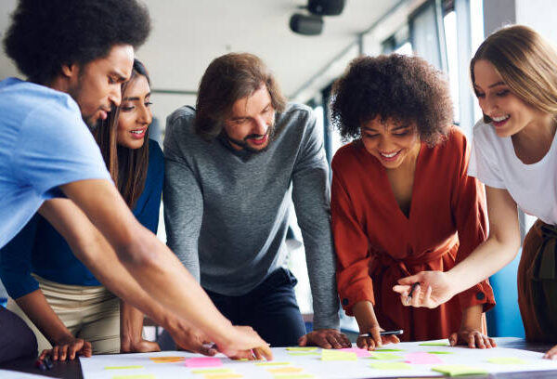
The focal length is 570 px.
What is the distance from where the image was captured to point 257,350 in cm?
124

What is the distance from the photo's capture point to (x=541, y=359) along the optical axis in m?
1.21

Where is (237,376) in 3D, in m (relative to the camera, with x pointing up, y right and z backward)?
(-0.35, -0.08, -1.05)

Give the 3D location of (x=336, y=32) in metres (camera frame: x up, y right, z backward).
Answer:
(1.55, 0.57, -5.58)

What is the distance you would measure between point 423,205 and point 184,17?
13.4 feet

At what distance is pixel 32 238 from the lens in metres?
1.49

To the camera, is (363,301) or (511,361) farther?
(363,301)

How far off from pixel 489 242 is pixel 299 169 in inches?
23.2

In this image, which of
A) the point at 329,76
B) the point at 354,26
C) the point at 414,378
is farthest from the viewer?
the point at 329,76

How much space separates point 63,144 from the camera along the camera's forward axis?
2.91 feet

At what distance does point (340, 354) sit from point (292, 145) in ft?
2.28

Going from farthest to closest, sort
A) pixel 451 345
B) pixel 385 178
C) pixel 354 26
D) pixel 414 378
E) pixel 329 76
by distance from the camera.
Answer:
pixel 329 76
pixel 354 26
pixel 385 178
pixel 451 345
pixel 414 378

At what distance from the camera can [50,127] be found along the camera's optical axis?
2.91ft

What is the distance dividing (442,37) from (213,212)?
301 centimetres

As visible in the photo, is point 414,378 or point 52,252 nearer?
point 414,378

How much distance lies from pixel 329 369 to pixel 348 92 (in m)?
0.86

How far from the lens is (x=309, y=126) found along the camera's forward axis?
5.82 ft

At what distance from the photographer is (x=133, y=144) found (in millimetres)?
1626

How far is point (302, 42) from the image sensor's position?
5867mm

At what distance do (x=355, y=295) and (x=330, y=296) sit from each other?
85 mm

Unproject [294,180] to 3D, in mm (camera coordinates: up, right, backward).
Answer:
(27, 51, -1771)

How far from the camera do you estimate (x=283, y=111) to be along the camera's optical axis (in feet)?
5.74
